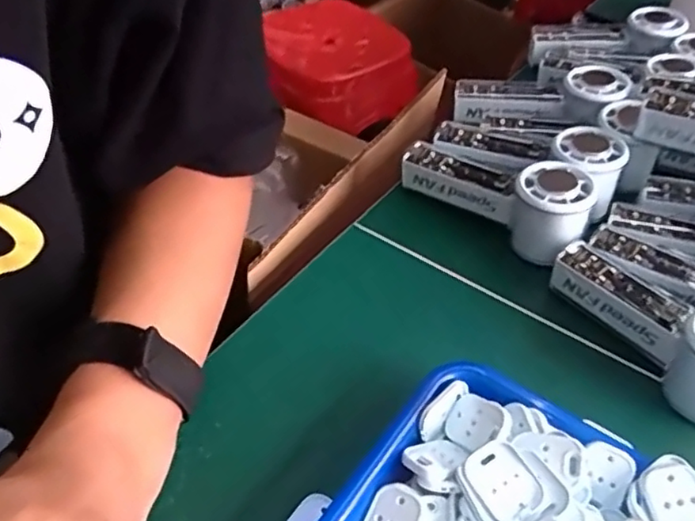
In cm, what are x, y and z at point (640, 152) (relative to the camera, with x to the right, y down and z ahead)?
(23.2, -8.5, 49.4)

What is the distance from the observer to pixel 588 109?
0.549m

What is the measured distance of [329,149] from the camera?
0.839 m

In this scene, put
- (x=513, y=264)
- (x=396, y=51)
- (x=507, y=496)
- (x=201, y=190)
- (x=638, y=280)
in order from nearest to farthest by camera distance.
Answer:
(x=507, y=496) → (x=201, y=190) → (x=638, y=280) → (x=513, y=264) → (x=396, y=51)

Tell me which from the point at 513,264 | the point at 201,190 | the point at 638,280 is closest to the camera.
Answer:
the point at 201,190

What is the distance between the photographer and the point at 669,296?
0.400 m

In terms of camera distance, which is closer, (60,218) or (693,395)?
(60,218)

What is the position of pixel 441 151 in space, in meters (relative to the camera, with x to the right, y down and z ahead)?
(0.077, -0.088, 0.519)

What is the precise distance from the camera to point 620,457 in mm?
328

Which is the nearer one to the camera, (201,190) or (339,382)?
(201,190)

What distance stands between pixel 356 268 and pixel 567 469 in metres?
0.226

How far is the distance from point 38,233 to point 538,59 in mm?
529

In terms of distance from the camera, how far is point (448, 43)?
6.722 ft

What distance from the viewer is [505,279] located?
468 millimetres

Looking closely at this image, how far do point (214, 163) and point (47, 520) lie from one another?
8.14 inches

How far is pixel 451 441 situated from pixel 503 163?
239 millimetres

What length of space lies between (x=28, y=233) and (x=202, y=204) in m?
0.096

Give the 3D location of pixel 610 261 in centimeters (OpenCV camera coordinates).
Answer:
(18.5, 0.1, 43.5)

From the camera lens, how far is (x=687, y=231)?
450 mm

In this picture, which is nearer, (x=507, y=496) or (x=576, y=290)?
(x=507, y=496)

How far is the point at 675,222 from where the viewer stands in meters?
0.463

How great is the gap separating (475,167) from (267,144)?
189 mm

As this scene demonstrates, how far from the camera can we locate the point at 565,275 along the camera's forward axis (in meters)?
0.444
